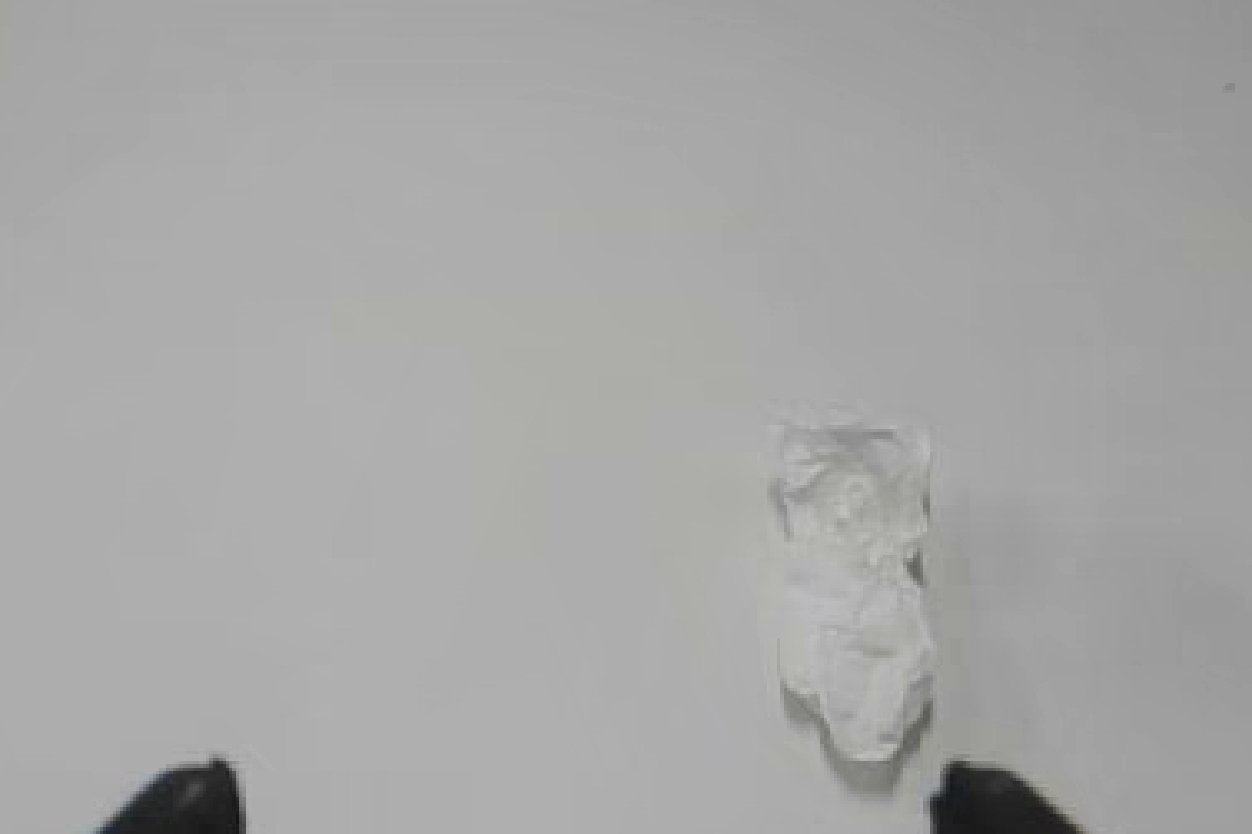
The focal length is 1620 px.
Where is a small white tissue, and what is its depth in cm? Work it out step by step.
Location: (851, 486)
Endpoints: (783, 592), (923, 590)
Apparent size = √((923 - 783)² + (592 - 590)²) = 140 px
Actual size ≈ 3.6 cm
Distance = focal length · actual size / apparent size = 1620 · 3.6 / 140 = 41.7 cm
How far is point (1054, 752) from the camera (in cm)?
40.6
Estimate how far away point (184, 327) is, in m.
0.516
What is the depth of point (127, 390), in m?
0.498
